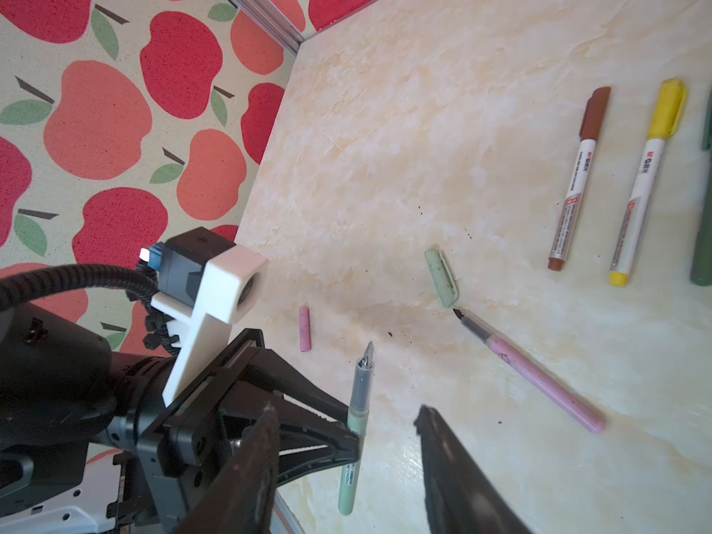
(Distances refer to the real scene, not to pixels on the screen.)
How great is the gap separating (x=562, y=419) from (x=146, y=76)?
764 mm

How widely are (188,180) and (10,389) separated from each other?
0.56m

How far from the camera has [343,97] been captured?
0.50 m

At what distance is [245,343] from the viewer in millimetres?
222

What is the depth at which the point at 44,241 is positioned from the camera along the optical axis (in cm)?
48.8

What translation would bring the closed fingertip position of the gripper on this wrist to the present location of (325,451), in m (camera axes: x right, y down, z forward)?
(-0.014, 0.053, 0.080)

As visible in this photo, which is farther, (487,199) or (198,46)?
(198,46)

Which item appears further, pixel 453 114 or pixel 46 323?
pixel 453 114

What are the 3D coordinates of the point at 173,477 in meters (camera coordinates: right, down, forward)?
(-0.090, 0.097, 0.149)

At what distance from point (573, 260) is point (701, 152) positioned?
0.316 feet

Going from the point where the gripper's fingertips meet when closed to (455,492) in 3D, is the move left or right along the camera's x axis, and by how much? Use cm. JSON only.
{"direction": "right", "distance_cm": 2.4}

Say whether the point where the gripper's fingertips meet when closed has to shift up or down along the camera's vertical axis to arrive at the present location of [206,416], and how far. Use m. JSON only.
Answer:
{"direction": "down", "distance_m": 0.026}

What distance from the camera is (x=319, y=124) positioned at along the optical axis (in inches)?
20.68

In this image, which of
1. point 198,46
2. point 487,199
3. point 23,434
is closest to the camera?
point 23,434

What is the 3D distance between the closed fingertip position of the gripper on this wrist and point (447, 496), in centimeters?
3.8

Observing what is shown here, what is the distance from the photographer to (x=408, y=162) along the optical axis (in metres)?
0.37

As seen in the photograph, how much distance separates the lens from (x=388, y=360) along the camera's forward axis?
0.32 meters

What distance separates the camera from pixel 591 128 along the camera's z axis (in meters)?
0.24

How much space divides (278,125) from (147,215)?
0.32 m

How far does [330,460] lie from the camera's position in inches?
6.91

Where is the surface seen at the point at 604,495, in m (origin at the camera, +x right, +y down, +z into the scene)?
(0.156, 0.135, 0.199)

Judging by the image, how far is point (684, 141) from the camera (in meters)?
0.21

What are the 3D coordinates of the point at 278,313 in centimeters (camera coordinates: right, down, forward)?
(-12.4, 6.9, 47.7)

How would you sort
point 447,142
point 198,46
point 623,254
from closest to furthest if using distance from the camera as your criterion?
point 623,254 → point 447,142 → point 198,46

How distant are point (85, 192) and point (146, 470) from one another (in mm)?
566

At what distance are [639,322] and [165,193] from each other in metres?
0.72
